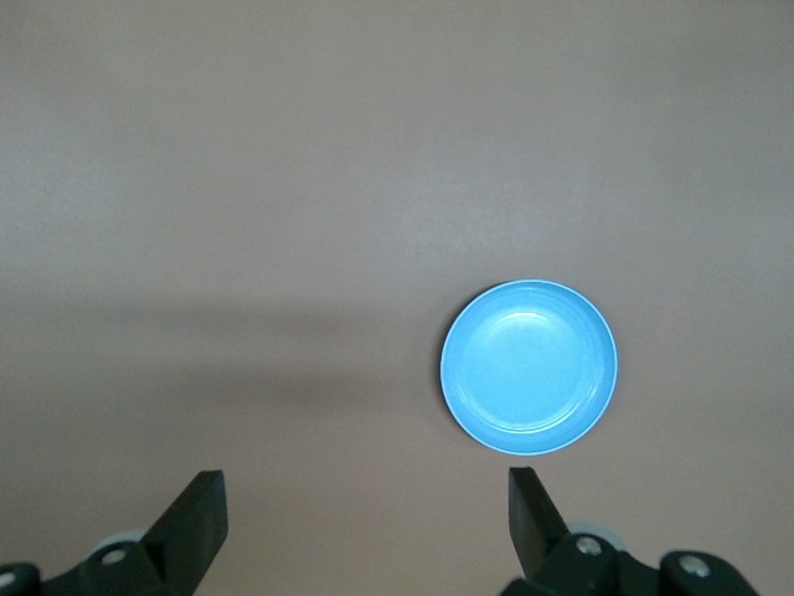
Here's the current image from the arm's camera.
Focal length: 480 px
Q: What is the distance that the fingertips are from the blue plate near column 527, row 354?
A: The gap from the gripper tips to the blue plate near column 527, row 354 is around 0.413m.
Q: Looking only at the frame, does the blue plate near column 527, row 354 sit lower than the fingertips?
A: No.
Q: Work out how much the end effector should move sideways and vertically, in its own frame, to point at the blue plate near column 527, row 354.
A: In the gripper's own frame, pointing the fingers straight at the blue plate near column 527, row 354 calls for a shift of 0.160m to the right and 0.046m down.
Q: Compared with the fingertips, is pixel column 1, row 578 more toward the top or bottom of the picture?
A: Pixel column 1, row 578 is nearer the bottom of the picture than the fingertips.
